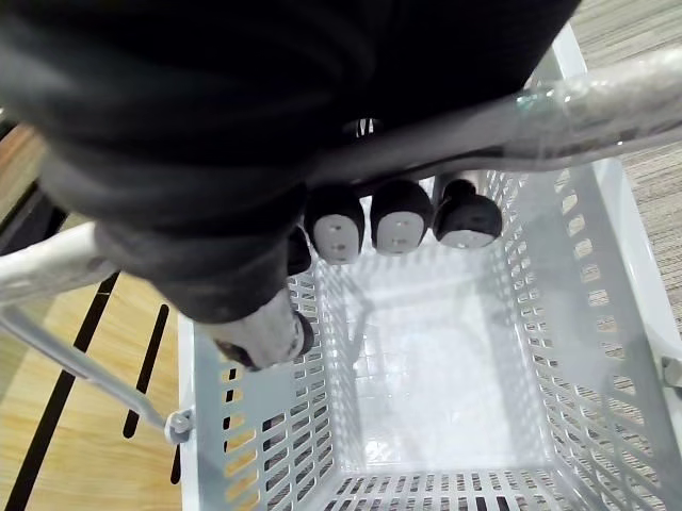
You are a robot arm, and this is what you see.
How far away does the handle @ (x=597, y=96) sit from the point where this was shot in metres? A rough figure will do. Digits only.
0.06
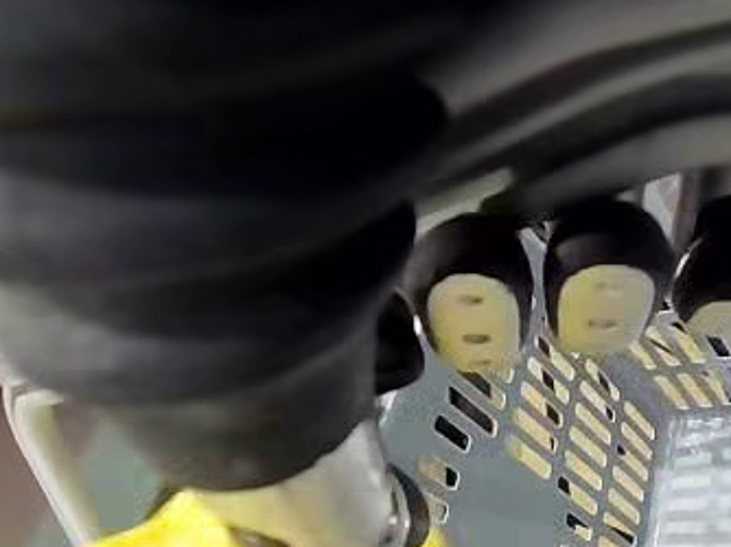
How far away does pixel (x=539, y=515) sit from the point where this was shot in metres? A rough figure will do. Digits only.
0.27
